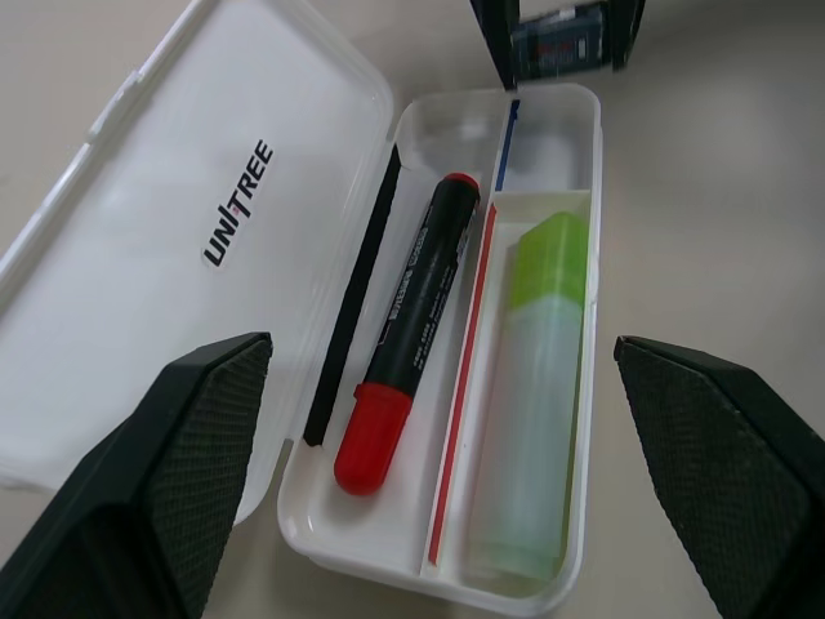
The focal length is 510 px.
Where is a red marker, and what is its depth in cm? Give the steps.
Location: (384, 393)
Opposite edges: (385, 326), (431, 342)
Apparent size = sqrt((431 - 385)**2 + (342 - 326)**2) = 49 px
True size ~ 1.5 cm
Depth = focal length * true size / apparent size = 510 * 1.5 / 49 = 15.6 cm
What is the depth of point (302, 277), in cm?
16.3
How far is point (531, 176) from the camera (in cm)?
18.4
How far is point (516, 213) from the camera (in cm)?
17.6
